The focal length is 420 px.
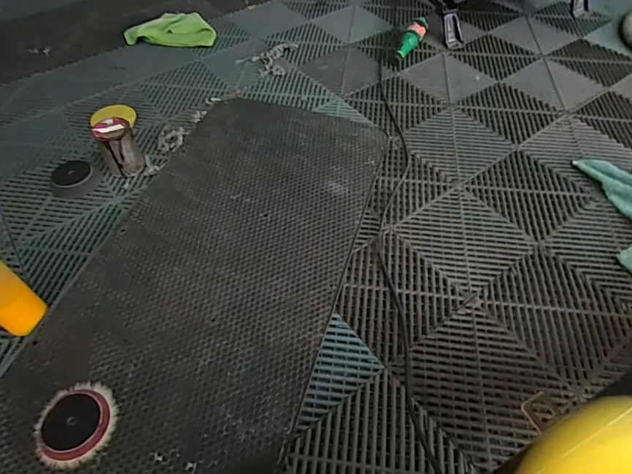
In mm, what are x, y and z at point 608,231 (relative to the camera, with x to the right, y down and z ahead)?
(555, -10, 801)

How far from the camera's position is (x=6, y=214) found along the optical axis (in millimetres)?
850

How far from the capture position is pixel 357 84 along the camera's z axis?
3.666 ft

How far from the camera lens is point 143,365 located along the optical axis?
64.4cm

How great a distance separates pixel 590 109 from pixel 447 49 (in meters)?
0.418

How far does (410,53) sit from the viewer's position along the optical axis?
3.936ft

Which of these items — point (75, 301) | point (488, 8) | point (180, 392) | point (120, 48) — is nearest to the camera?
point (180, 392)

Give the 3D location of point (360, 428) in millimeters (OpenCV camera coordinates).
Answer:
(62, 270, 593)

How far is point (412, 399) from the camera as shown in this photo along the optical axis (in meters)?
0.615

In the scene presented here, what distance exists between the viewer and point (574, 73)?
1.136m

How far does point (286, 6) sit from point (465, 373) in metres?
1.255

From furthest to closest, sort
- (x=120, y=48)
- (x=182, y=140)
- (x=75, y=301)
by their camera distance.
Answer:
1. (x=120, y=48)
2. (x=182, y=140)
3. (x=75, y=301)

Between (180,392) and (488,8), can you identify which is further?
(488,8)

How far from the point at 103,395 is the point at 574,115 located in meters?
1.142

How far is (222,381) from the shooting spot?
62.8 centimetres

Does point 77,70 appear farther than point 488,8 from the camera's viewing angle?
No

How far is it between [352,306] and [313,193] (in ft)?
0.835

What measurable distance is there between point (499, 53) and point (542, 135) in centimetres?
37.1

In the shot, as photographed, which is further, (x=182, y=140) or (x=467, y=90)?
(x=467, y=90)

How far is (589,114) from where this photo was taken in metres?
1.020

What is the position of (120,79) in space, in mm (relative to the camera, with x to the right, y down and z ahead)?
(-529, -426, 1140)

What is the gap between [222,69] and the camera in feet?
3.820

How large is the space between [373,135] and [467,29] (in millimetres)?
595
